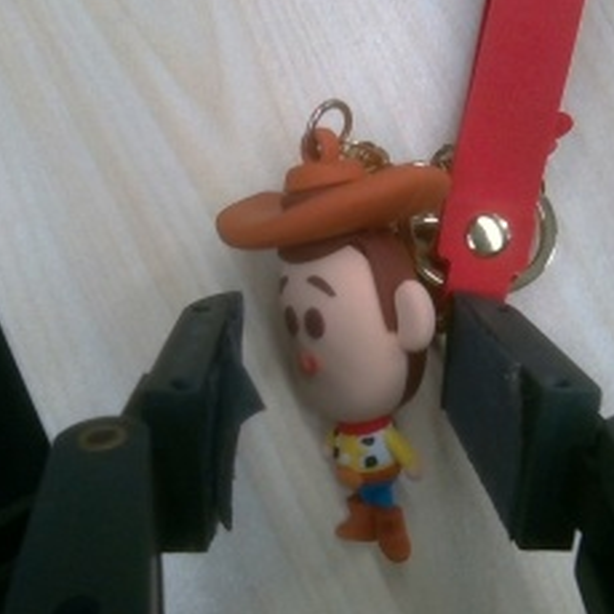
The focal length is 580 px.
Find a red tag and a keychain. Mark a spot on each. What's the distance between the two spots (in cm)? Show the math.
Red tag: at (516, 121), depth ≈ 10.7 cm
Keychain: at (353, 300), depth ≈ 9.9 cm
Gap across the image ≈ 4.5 cm
Depth gap = 10.7 - 9.9 = 0.8 cm
Total distance = √(gap across the image² + depth gap²) = √(4.5² + 0.8²) = 4.6 cm
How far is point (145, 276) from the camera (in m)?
0.125
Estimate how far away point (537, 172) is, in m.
0.107
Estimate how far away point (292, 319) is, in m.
0.102
